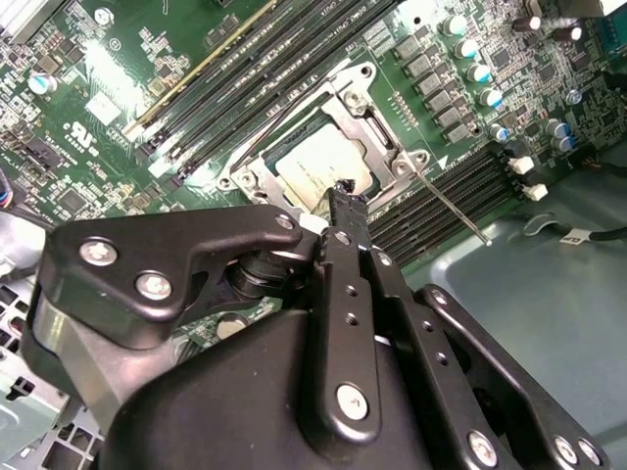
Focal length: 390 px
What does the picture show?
A black mechanical gripper is held over a green computer motherboard, with its fingertip near the processor socket.

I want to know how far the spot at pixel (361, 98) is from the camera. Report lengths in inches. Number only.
7.6

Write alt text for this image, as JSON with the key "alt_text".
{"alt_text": "A black robotic gripper reaching over a green circuit board with a processor in its socket"}

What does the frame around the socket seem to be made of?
It seems to be made of metal.

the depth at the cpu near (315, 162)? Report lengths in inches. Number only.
8.1

